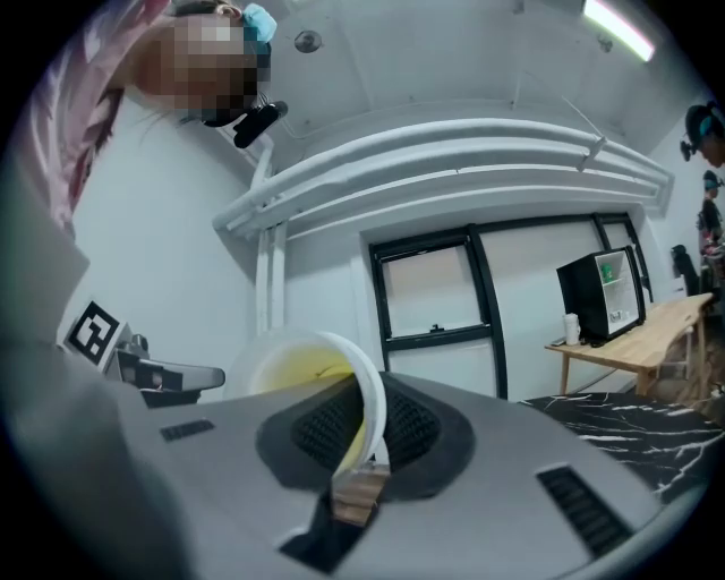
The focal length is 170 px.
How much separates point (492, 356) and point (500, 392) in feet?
0.987

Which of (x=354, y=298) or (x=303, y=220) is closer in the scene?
(x=354, y=298)

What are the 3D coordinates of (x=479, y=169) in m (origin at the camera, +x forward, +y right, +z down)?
(0.988, 0.819, -0.874)

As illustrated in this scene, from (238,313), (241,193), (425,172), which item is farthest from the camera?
(241,193)

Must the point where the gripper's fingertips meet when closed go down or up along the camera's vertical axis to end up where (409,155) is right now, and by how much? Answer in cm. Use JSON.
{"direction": "up", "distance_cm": 88.3}

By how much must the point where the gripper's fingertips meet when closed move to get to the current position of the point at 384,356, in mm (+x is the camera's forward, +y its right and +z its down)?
(1244, 133, 523)

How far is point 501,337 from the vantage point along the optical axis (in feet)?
3.603

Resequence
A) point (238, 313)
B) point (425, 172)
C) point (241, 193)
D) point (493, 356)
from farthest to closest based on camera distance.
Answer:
point (241, 193), point (238, 313), point (493, 356), point (425, 172)

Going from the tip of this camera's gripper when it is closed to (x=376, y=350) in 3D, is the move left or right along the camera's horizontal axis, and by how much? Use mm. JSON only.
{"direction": "right", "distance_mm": 59}

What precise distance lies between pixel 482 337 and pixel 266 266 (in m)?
1.800

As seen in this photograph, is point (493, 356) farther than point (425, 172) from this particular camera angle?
Yes

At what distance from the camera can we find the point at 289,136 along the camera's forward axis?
1.418 meters

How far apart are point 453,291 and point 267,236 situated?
1654 millimetres

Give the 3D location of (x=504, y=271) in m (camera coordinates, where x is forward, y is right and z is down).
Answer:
(1.211, 1.134, -0.130)

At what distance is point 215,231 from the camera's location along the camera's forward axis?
115.1cm

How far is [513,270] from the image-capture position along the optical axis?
1189 mm

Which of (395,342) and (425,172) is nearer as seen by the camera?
(425,172)

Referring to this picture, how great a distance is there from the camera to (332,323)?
4.040ft

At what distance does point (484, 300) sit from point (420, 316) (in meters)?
0.540

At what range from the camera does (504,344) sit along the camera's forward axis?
1.081 meters

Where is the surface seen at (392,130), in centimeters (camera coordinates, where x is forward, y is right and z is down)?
(74.2, 12.7, -86.1)

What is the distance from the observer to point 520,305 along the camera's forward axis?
44.25 inches

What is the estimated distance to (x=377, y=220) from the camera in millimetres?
1288

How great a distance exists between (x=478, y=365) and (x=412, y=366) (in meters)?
0.538

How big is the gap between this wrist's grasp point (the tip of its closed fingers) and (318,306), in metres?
1.245

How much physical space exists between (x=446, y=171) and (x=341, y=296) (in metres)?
1.209

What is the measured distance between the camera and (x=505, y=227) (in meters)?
1.263
